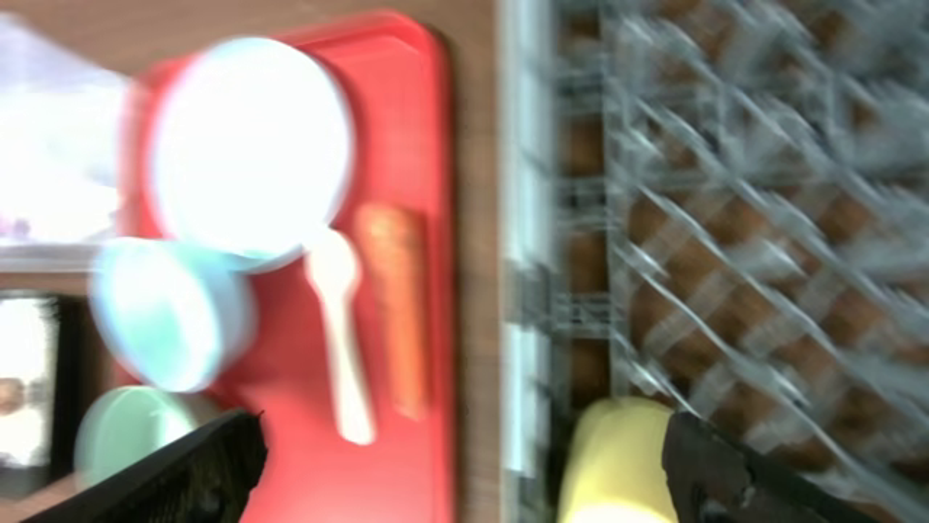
Operator: In image space from the wrist cam, does the gripper go up or down toward the red tray at (340, 481)?
Robot: down
Operator: Where does the red tray at (340, 481) sit, left or right, with respect to the gripper?
Robot: left
Operator: How much reach is still needed along the approach axis to get level with the red tray at (340, 481)?
Robot: ~17.5 cm
